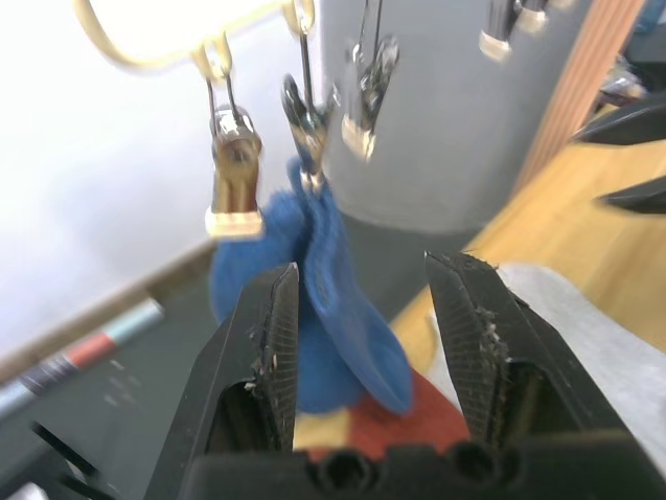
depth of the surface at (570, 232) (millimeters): 403
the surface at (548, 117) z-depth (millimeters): 494
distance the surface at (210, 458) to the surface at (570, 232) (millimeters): 434
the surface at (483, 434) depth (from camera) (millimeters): 72
